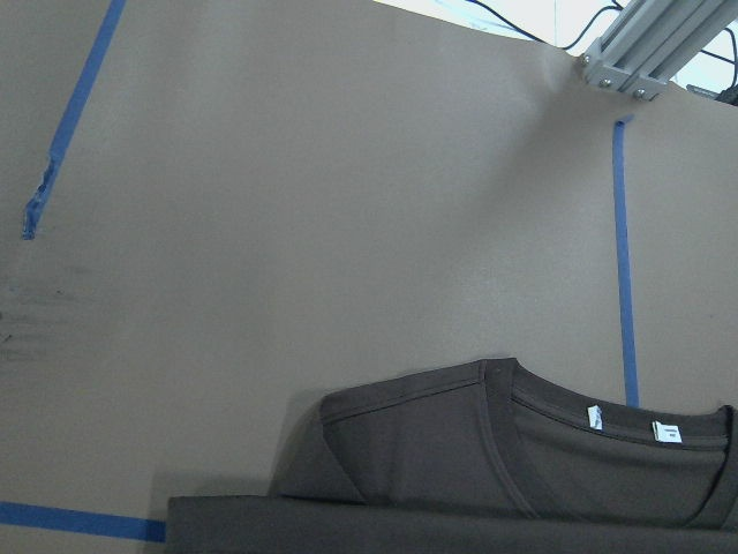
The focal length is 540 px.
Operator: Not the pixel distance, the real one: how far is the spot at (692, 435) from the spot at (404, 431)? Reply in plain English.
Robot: The real-world distance between the spot at (692, 435) and the spot at (404, 431) is approximately 20.3cm.
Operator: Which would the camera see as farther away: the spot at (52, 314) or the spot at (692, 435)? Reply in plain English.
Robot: Given the spot at (52, 314) and the spot at (692, 435), the farther one from the lens is the spot at (692, 435).
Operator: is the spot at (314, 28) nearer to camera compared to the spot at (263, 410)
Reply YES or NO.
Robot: NO.
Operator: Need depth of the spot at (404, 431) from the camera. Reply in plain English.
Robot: The z-distance from the camera to the spot at (404, 431) is 32.1cm.
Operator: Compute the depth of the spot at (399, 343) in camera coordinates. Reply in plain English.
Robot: From the lens, the spot at (399, 343) is about 34.2cm away.
